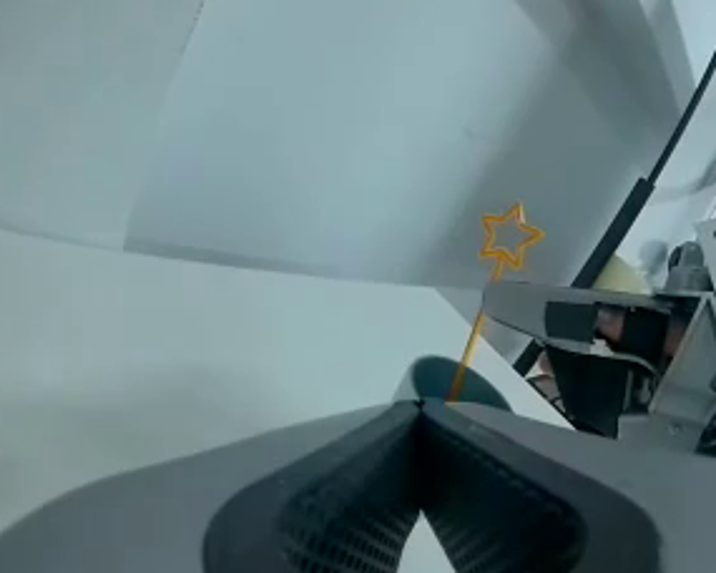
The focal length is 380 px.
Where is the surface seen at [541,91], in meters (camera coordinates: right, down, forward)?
(0.425, -0.449, 0.744)

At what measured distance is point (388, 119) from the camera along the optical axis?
62.6cm

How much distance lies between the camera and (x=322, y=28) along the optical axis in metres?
0.478

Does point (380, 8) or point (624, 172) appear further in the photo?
point (624, 172)

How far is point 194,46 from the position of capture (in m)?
0.423

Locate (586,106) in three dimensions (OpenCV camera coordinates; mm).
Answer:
(628, -484, 853)

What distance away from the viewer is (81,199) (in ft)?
1.063

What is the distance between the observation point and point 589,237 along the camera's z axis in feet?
4.403

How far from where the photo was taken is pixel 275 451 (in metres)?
0.083

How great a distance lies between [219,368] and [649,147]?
5.402 feet

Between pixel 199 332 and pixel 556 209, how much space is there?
110.8cm

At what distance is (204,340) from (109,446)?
0.130 metres

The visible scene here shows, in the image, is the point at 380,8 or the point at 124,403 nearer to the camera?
the point at 124,403

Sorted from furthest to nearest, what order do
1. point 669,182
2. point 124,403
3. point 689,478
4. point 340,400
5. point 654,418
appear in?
point 669,182, point 340,400, point 124,403, point 654,418, point 689,478

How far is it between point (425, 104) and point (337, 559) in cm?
69.9

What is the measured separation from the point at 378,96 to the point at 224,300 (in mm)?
423

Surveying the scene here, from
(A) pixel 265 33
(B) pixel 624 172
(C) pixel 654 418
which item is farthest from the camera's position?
(B) pixel 624 172

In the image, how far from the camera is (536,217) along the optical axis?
1.056 meters

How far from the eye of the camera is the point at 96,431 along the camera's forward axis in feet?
0.744

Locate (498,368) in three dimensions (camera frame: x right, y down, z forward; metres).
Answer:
(0.205, 0.126, 0.542)

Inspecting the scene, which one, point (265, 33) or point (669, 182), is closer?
point (265, 33)

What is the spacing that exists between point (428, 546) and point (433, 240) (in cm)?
71.0

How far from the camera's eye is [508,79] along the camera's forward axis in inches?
26.86
